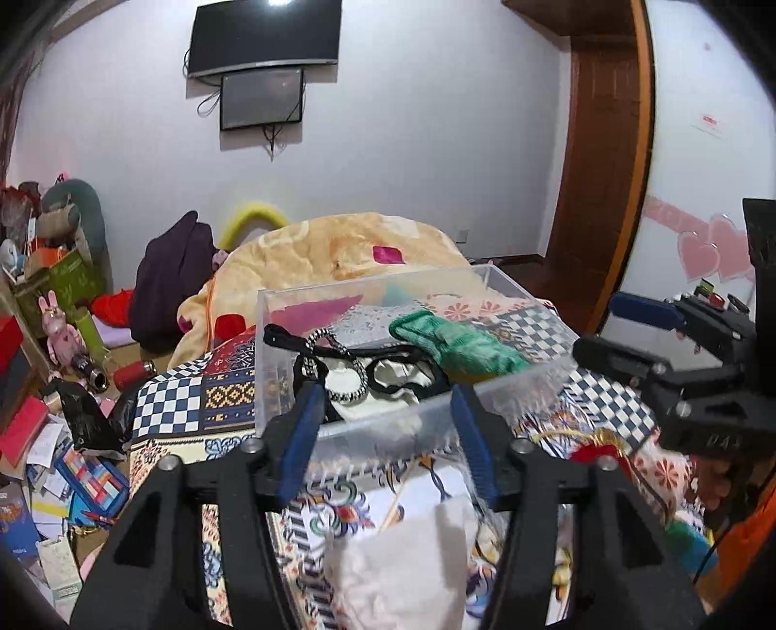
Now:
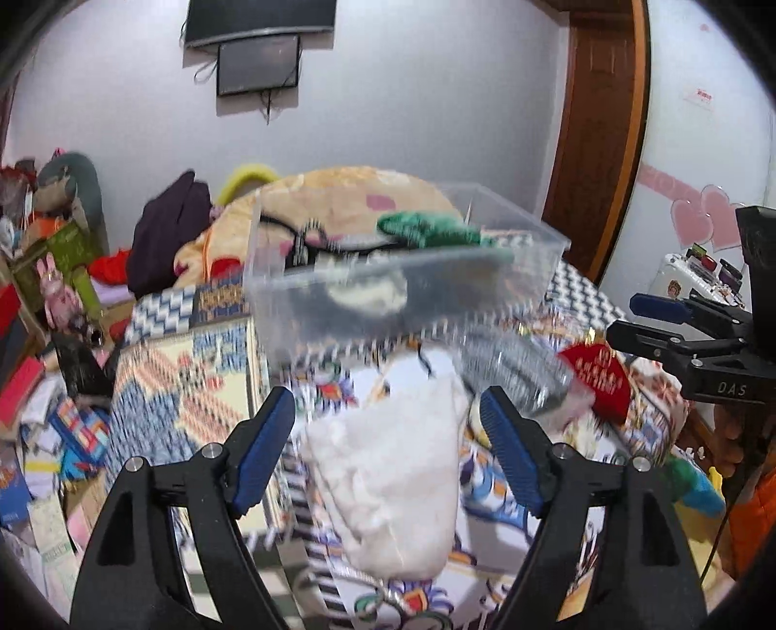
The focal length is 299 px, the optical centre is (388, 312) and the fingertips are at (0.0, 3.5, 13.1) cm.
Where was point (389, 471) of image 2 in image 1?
[405, 596]
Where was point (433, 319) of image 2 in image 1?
[445, 436]
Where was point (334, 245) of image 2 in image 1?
[344, 351]
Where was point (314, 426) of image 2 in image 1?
[336, 556]
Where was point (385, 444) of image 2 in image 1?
[401, 571]
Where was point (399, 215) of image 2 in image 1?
[413, 316]
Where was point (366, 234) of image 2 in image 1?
[376, 325]
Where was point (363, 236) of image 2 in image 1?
[373, 326]
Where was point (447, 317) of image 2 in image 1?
[460, 433]
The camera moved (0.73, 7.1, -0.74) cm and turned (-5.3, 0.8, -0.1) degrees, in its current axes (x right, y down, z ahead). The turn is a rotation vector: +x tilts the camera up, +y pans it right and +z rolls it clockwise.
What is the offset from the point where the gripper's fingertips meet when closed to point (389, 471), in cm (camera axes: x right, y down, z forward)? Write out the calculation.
Same point in image 1: (405, 596)
Lens distortion: too large to triangulate
Depth ≈ 13.1 cm
Right of the camera ≈ 0.0 cm
Down from the camera ≈ 7.7 cm
From the fingertips = (right, down, depth) − fingertips = (0.0, 7.7, 13.1) − (0.0, 3.5, 13.1) = (0.0, 4.2, 0.0) cm
Would the fingertips close on that exact spot? no
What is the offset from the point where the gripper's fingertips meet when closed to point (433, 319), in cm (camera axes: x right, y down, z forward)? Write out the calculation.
Same point in image 1: (445, 436)
Lens distortion: too large to triangulate
Depth ≈ 22.5 cm
Right of the camera = (x − centre x) × depth / focal length = (433 − 388) × 22.5 / 299 = 3.4 cm
Down from the camera = (y − centre y) × depth / focal length = (319 − 312) × 22.5 / 299 = 0.5 cm
From the fingertips = (right, down, depth) − fingertips = (3.4, 0.5, 22.5) − (0.0, 3.5, 13.1) = (3.4, -3.0, 9.4) cm
Would the fingertips close on that exact spot? no
